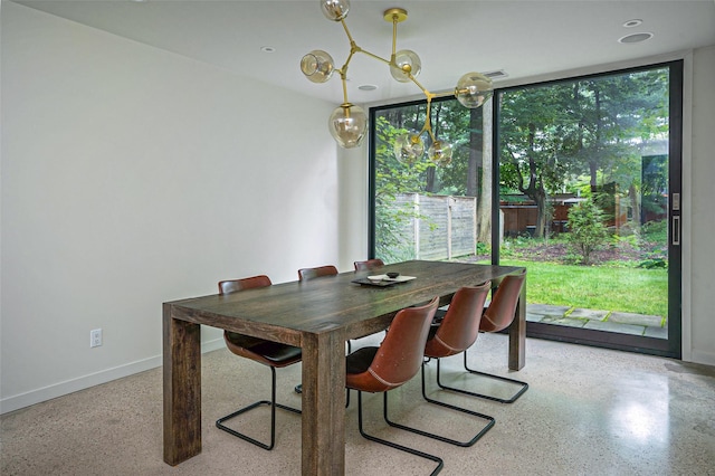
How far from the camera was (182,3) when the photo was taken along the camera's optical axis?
9.64ft

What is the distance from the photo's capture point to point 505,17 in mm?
3145

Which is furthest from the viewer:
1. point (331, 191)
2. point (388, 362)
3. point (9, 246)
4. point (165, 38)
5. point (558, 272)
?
point (331, 191)

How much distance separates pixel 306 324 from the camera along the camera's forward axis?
76.5 inches

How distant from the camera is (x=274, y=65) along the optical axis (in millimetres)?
4117

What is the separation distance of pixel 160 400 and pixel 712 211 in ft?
14.2

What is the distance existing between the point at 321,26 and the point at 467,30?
1.03 m

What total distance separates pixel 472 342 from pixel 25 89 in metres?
3.16

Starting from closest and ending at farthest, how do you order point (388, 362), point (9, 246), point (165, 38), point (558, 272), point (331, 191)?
point (388, 362) → point (9, 246) → point (165, 38) → point (558, 272) → point (331, 191)

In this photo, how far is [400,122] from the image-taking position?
219 inches

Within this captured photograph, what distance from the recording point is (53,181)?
10.3 feet

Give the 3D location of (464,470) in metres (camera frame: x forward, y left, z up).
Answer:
(2.25, -0.50, -1.10)

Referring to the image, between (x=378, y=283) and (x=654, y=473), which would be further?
(x=378, y=283)

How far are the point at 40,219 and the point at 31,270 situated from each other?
0.33 metres

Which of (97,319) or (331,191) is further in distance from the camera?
(331,191)

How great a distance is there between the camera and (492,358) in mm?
3988

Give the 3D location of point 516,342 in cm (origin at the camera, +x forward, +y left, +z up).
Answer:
(367, -123, -80)

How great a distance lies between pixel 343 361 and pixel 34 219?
239 centimetres

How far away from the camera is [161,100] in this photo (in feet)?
12.4

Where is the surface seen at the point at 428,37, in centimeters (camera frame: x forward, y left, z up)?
(349, -52, 147)

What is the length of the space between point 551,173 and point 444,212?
122cm

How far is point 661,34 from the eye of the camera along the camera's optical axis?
11.3 ft

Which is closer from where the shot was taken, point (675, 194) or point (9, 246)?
point (9, 246)
